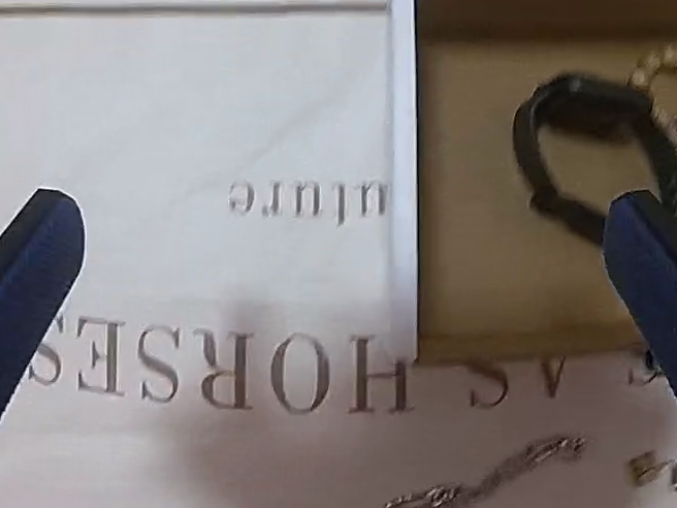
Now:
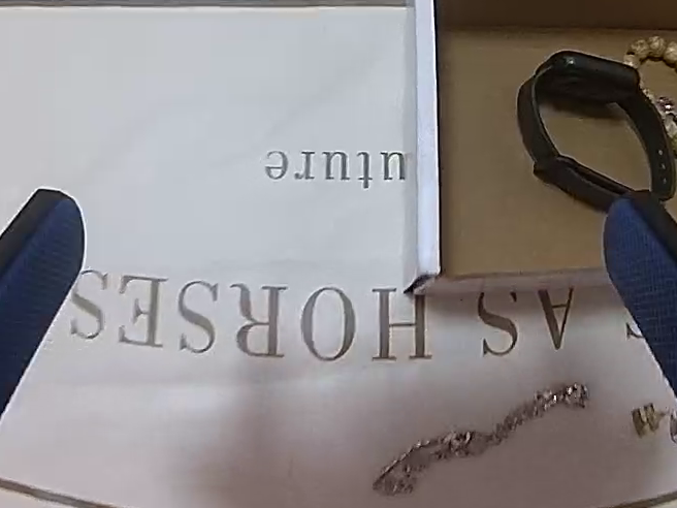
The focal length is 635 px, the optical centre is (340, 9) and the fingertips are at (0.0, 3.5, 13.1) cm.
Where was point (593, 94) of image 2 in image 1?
[598, 116]
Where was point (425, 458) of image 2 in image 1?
out of view
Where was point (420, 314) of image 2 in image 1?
[401, 364]
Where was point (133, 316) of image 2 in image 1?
[91, 361]
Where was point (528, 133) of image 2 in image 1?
[526, 163]
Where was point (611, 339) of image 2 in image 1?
[610, 387]
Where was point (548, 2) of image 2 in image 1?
[548, 8]
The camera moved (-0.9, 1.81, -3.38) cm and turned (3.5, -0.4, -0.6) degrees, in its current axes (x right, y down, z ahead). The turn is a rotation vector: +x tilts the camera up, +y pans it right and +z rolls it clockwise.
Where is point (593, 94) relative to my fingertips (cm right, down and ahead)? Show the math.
In image 1: (598, 116)
Lens distortion: large, but it has little effect on this depth
Without the rotation = (598, 116) rotated by (-3.5, 0.4, 0.6) degrees = (605, 160)
Disparity in y = 160 - 94 = 66 px
Pixels from centre = 160 - 9 = 151 px
Depth = (focal length · move down - pixels from centre · move ahead) / disparity = (635 · 1.81 - 151 · (-3.38)) / 66 = (1149.35 - (-510.38)) / 66 = 1659.73 / 66 = 25.1 cm
Right of the camera ≈ 10.7 cm
Down from the camera ≈ 3.6 cm
From the fingertips = (right, down, depth) - fingertips = (10.7, 3.6, 25.1) - (0.0, 3.5, 13.1) = (10.7, 0.1, 12.0) cm
Between the fingers? no
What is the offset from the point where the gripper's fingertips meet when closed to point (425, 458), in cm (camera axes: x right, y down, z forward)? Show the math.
In image 1: out of view, so can't triangulate
Estimated depth ≈ 19.0 cm
Right of the camera ≈ 3.2 cm
Down from the camera ≈ 16.5 cm
From the fingertips = (right, down, depth) - fingertips = (3.2, 16.5, 19.0) - (0.0, 3.5, 13.1) = (3.2, 13.0, 5.9) cm
Between the fingers? no
